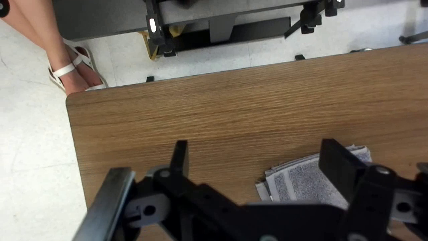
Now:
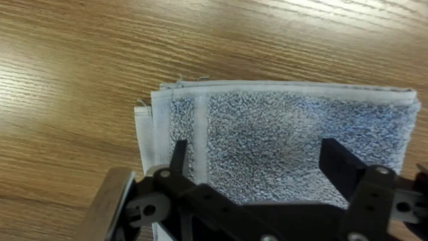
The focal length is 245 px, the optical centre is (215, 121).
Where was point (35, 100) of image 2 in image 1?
hidden
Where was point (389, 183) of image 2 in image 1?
on the gripper
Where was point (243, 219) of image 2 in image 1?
on the gripper
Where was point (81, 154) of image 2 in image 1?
hidden
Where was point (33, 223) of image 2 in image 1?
out of view
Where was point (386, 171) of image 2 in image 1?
on the gripper
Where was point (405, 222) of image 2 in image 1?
on the gripper
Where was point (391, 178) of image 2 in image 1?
on the gripper
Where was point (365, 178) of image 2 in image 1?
on the gripper
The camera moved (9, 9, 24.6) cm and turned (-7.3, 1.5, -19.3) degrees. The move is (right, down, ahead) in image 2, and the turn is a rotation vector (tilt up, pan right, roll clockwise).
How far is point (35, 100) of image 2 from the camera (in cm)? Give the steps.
Same point in image 1: hidden, so can't triangulate
Depth by eye ≈ 19.0 cm
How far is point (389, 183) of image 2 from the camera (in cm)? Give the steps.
Same point in image 1: it moves with the camera, so can't triangulate
Depth by eye ≈ 10.5 cm
